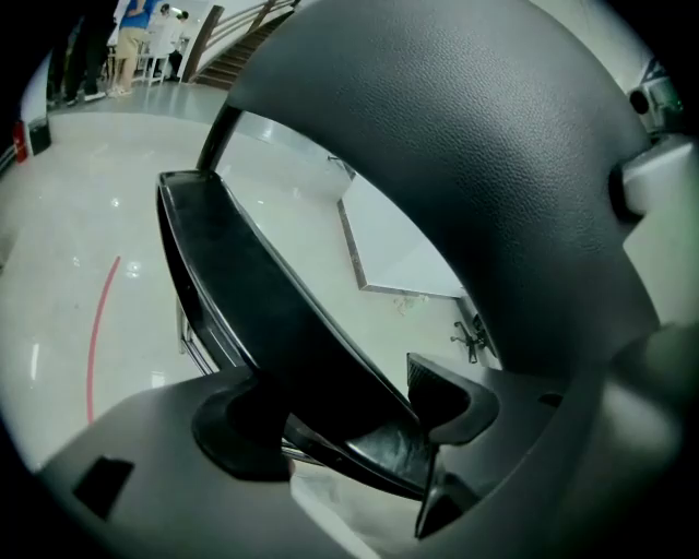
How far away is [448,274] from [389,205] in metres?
0.937

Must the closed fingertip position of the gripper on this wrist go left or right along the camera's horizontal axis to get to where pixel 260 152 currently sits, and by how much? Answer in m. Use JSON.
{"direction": "left", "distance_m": 0.754}

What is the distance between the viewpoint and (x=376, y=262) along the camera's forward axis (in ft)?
3.831

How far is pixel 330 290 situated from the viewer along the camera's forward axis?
1070mm

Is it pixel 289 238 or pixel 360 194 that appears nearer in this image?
pixel 289 238

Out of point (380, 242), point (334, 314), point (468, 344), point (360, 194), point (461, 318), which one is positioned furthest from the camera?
point (461, 318)

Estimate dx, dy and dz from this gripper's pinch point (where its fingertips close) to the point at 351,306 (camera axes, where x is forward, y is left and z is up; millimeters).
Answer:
(1005, 10, -145)

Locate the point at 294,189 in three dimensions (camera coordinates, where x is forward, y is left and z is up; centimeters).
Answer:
(135.8, 52.1, 80.4)

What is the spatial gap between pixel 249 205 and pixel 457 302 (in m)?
3.086

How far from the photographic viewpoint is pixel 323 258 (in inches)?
46.49

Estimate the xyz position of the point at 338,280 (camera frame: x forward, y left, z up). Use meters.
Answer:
(1.161, 0.095, -0.019)

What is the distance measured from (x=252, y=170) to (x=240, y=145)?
235 mm

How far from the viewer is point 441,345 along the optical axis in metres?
1.589

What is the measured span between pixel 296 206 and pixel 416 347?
1582 millimetres

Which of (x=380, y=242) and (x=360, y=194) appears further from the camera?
(x=360, y=194)

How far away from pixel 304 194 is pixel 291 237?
596mm

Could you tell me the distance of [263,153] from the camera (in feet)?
3.535

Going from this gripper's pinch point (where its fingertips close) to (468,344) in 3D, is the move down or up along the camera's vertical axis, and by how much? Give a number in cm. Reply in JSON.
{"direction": "down", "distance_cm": 86.4}

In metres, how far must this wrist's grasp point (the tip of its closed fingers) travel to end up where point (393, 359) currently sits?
1.172

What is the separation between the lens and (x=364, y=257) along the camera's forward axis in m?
1.268

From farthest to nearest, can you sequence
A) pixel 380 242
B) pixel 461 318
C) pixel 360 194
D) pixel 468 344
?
1. pixel 461 318
2. pixel 468 344
3. pixel 360 194
4. pixel 380 242

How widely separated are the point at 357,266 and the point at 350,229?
1.271 feet

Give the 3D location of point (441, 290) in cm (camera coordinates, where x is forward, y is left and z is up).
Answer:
(191.6, -113.3, -17.2)

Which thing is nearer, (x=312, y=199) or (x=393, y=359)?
(x=393, y=359)

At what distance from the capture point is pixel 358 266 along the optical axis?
1291mm

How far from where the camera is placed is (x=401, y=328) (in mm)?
1321

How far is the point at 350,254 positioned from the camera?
138.6cm
